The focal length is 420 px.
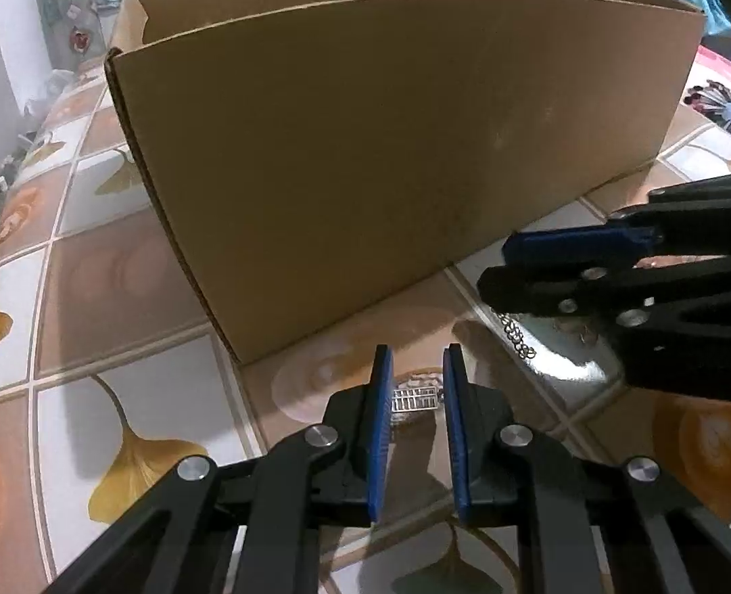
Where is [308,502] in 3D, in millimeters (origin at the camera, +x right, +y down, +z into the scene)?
(-11, 38, 70)

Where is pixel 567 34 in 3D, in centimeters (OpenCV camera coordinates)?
(6.6, -8.7, 10.7)

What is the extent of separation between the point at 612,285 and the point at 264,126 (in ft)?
0.323

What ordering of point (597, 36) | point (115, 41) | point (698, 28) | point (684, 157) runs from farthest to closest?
point (684, 157), point (698, 28), point (597, 36), point (115, 41)

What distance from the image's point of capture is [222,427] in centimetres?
13.6

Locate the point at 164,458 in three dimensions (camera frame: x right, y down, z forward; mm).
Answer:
(-72, 58, 128)

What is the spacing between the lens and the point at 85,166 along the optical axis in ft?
0.812

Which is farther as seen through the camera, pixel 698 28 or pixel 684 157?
pixel 684 157

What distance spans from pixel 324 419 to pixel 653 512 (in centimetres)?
7.3

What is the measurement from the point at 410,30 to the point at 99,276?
18.4 cm

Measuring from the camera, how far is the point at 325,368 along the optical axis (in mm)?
150

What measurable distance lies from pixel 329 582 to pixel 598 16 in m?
0.208

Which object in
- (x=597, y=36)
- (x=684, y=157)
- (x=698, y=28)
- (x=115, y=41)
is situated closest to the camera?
(x=115, y=41)

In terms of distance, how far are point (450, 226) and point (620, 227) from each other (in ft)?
0.212

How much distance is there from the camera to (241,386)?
14.6 cm

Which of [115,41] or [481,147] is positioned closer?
[115,41]

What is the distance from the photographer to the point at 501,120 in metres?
0.125

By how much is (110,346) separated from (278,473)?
0.125m

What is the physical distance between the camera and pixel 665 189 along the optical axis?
0.443ft

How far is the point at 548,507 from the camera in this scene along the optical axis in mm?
63

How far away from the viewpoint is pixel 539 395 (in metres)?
0.138

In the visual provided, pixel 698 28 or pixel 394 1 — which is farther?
pixel 698 28

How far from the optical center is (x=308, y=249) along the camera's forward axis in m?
0.125
